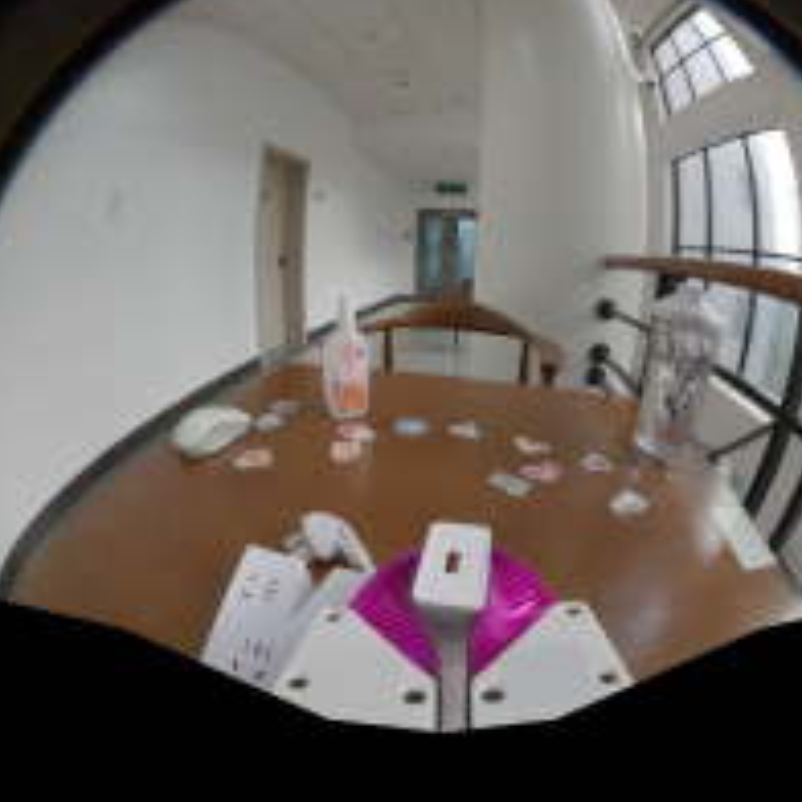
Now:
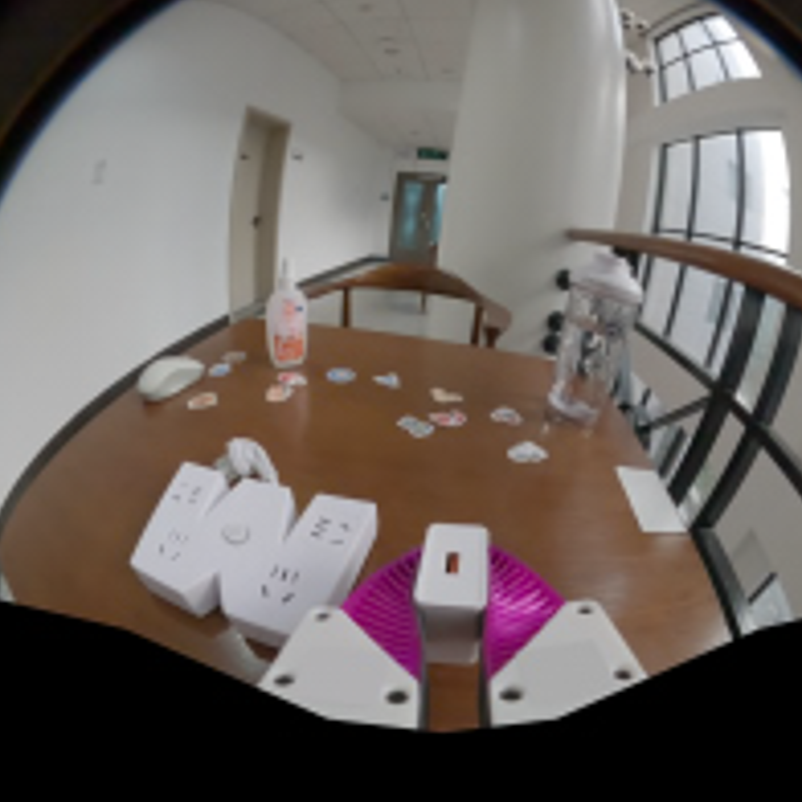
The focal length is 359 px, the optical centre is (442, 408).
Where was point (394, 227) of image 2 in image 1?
[419, 265]
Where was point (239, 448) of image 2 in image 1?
[318, 524]
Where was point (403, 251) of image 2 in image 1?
[430, 289]
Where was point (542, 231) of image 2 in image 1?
[579, 260]
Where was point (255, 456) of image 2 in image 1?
[340, 535]
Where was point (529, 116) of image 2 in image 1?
[556, 142]
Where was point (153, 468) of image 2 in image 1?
[203, 543]
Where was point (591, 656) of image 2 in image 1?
on the gripper
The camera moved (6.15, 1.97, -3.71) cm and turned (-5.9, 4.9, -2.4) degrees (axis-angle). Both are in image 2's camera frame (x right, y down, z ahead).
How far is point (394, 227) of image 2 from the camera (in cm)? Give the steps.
Match in image 1: (419, 265)
Lens distortion: too large to triangulate
Estimated depth ≈ 703.0 cm
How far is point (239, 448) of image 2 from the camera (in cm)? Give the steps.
Match in image 1: (318, 524)
Lens distortion: too large to triangulate
Estimated depth ≈ 25.6 cm
